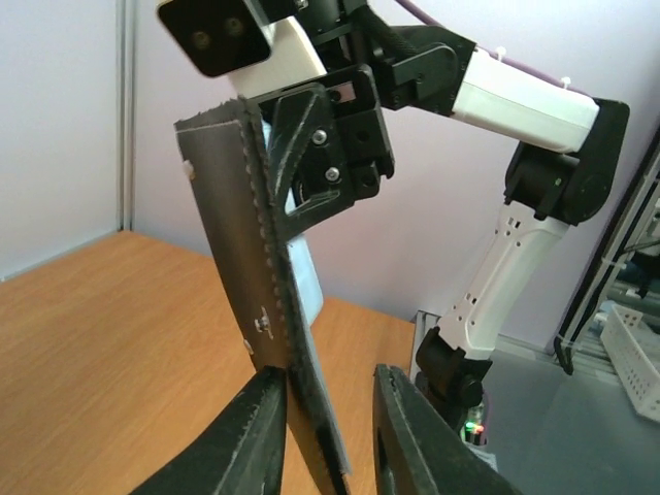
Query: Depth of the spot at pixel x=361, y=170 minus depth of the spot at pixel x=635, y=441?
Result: About -41.1 cm
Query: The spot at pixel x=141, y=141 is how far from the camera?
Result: About 89.7 cm
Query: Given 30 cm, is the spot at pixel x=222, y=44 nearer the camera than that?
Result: Yep
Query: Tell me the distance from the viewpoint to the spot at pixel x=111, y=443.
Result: About 45.9 cm
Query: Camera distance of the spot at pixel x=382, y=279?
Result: About 86.1 cm
